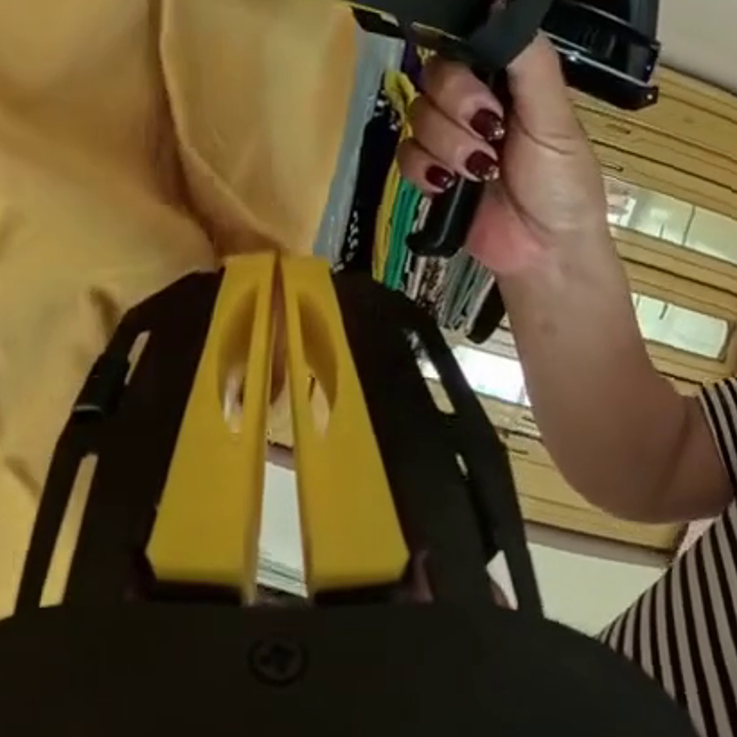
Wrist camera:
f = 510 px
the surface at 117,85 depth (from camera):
11.5 centimeters
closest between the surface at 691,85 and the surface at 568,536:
the surface at 691,85
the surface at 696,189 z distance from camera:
143.7 centimeters
